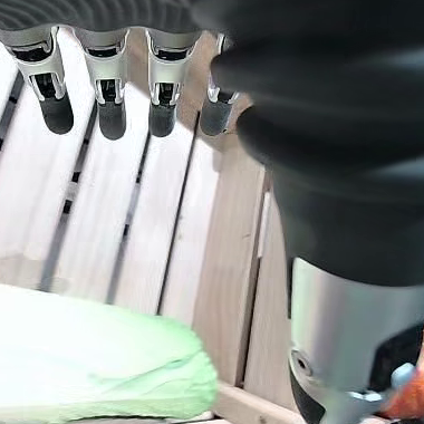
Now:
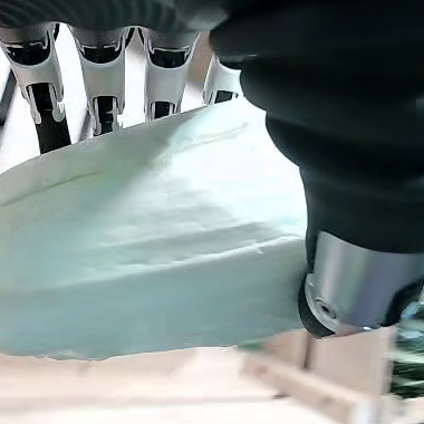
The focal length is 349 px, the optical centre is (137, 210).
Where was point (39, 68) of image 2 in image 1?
on the gripper
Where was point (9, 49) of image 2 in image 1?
on the gripper
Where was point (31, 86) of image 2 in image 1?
on the gripper
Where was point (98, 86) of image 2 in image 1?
moved
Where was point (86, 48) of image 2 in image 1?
on the gripper
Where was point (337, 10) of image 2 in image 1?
on the gripper
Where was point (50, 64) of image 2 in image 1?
on the gripper
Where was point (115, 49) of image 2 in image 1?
on the gripper
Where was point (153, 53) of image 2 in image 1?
on the gripper
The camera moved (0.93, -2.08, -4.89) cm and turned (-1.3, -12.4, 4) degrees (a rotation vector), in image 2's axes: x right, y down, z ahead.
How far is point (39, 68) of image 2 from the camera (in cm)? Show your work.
In image 1: it moves with the camera, so can't triangulate
Estimated depth: about 12.1 cm
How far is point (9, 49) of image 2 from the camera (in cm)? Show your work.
In image 1: it moves with the camera, so can't triangulate
Estimated depth: about 11.2 cm
